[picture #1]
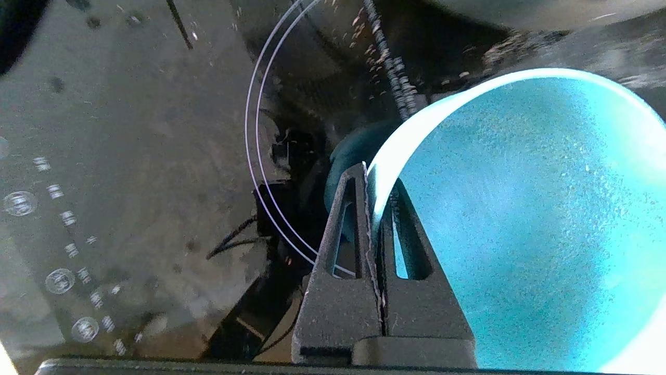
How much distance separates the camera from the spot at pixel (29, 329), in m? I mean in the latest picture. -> 0.190 m.
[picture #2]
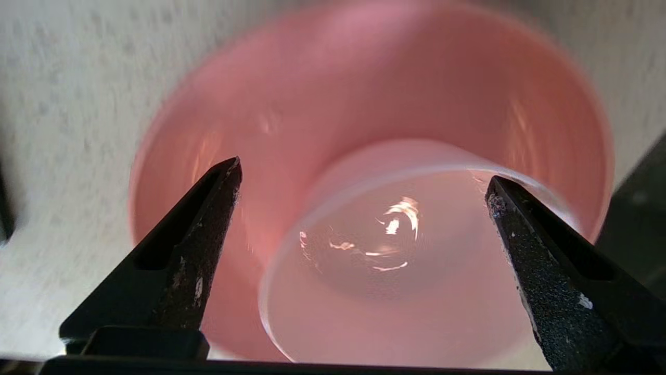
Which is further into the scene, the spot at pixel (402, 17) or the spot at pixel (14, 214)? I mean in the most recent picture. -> The spot at pixel (14, 214).
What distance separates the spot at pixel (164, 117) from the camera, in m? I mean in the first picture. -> 0.203 m.
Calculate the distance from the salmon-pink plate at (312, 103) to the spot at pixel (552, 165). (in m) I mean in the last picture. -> 0.114 m.
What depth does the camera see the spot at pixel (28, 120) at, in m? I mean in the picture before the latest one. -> 0.194 m.
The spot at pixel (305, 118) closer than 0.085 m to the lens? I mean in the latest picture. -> No.
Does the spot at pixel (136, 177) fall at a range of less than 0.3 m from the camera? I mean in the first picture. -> Yes.
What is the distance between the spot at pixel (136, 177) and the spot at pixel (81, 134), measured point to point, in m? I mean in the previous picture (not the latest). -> 0.038 m.
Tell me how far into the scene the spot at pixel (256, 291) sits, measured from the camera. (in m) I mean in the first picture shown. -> 0.212 m.
